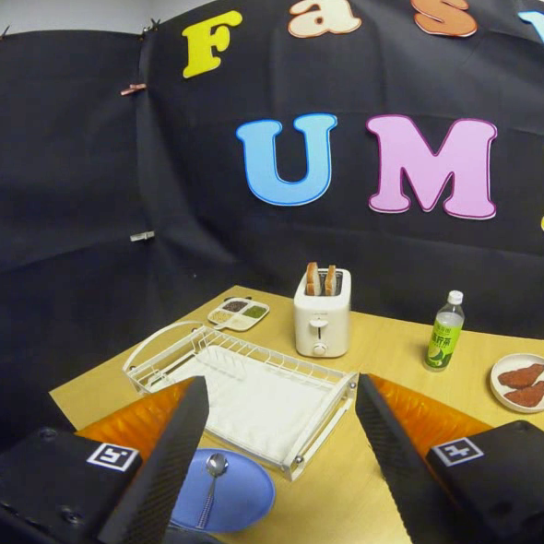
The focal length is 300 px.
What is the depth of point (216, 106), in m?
0.852
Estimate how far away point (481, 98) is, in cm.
53.0
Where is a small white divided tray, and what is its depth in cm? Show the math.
Pixel: (238, 313)
Opposite edges: (207, 314), (266, 314)
Size in the image = 266 - 207 = 59 px
Physical size: about 17.4 cm
Depth = focal length * physical size / size in the image = 300 * 17.4 / 59 = 88.5 cm
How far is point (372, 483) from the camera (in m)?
0.323
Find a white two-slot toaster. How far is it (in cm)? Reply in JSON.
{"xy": [322, 317], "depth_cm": 61.3}
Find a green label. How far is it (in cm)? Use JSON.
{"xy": [445, 333], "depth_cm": 53.2}
